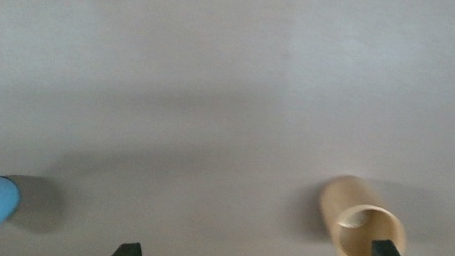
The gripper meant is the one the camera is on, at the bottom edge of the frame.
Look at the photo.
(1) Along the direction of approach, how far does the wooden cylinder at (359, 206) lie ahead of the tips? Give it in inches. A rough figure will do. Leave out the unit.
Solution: 11
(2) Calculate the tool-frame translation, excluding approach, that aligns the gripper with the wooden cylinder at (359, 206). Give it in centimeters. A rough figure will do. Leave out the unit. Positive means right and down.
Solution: 10, 9
